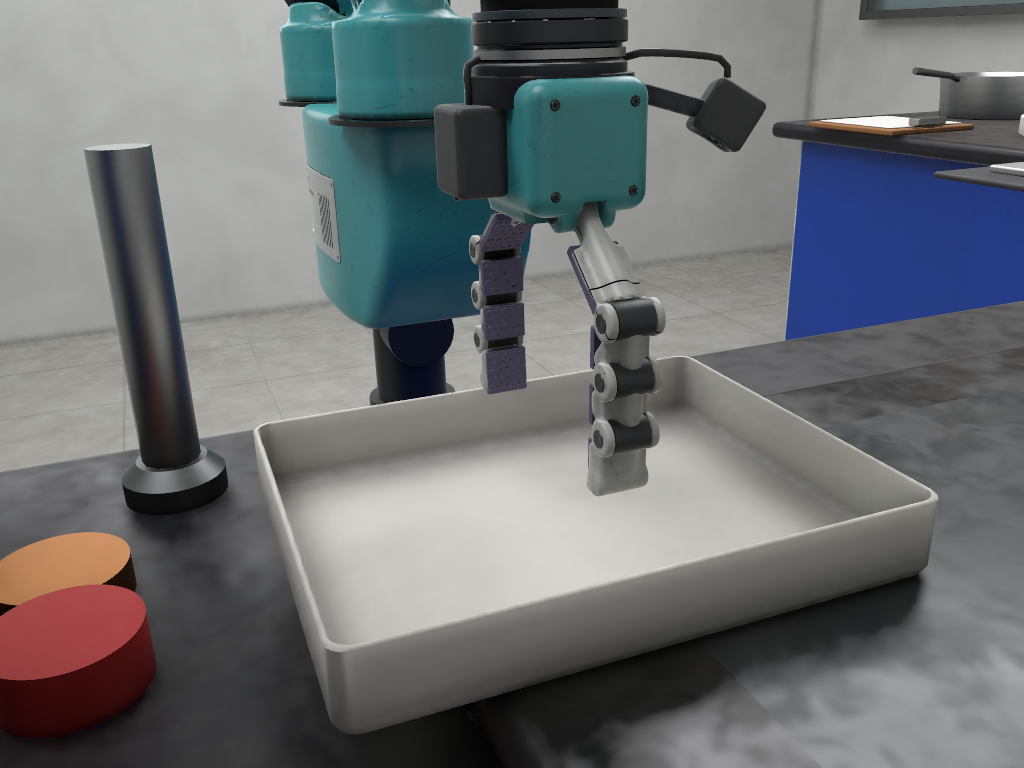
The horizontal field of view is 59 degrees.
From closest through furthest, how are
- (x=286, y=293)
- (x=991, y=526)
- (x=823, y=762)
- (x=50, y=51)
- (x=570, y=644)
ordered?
1. (x=823, y=762)
2. (x=570, y=644)
3. (x=991, y=526)
4. (x=50, y=51)
5. (x=286, y=293)

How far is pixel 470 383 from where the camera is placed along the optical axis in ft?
10.94

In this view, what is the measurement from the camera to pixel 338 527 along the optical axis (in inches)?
18.42

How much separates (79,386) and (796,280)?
2644mm

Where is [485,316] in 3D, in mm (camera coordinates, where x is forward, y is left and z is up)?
(466, 14, 35)

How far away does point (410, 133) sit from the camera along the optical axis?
3.188ft

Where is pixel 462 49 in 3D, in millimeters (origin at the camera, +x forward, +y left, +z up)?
(927, 51, 343)

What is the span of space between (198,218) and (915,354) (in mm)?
3749

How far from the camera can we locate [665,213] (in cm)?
493.2

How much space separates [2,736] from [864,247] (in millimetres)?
2769

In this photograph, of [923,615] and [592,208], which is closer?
[592,208]

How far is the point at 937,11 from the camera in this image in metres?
4.05

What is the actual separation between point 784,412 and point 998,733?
21.1 cm

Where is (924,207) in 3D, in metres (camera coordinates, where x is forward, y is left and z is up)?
(2.527, -1.153, 0.493)

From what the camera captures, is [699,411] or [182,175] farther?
[182,175]

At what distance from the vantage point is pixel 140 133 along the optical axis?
3.84 m

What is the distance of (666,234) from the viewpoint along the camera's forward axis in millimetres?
4977

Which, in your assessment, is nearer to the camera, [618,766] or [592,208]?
[618,766]

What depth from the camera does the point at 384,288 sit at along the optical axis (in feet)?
3.43

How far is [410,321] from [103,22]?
10.812 feet

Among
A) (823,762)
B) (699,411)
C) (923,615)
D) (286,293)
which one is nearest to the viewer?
(823,762)

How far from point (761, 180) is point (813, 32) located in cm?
81.8

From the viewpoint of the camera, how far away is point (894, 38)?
14.520 feet
